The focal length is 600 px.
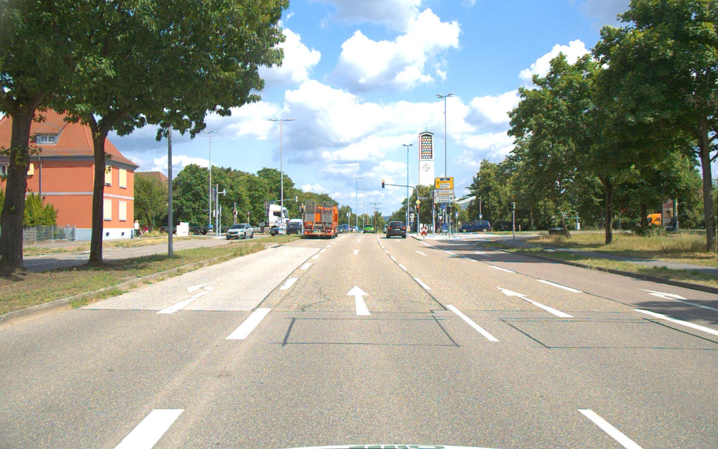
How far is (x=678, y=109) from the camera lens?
2363 cm

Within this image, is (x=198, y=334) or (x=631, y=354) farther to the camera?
(x=198, y=334)

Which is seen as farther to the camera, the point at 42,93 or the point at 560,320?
the point at 42,93

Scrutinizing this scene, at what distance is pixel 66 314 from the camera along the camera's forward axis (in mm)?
9848

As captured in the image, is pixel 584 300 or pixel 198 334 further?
pixel 584 300

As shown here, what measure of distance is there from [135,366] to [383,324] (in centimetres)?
389

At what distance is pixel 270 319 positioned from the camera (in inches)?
381

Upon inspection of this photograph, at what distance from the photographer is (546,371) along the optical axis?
20.9 feet

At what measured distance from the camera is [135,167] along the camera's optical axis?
54.5m

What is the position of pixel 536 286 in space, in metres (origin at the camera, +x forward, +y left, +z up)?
(15.56, -4.43, -1.62)

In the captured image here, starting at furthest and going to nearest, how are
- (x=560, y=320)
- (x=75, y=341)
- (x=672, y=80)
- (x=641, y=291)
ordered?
(x=672, y=80) > (x=641, y=291) > (x=560, y=320) > (x=75, y=341)

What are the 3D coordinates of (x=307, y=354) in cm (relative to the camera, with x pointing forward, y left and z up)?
(708, 67, -149)

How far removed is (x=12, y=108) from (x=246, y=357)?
1084cm

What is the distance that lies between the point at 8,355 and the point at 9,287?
21.7ft

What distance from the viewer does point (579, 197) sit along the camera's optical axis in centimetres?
5183

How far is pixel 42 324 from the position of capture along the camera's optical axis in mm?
8877

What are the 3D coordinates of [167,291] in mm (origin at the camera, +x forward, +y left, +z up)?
(13465, 4408, -1498)

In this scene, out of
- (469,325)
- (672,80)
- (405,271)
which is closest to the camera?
(469,325)

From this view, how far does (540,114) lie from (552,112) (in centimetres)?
71

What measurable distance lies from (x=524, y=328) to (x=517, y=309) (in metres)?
1.97

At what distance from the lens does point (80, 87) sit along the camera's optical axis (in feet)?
45.7

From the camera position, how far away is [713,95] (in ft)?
75.8

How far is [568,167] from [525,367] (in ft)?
111
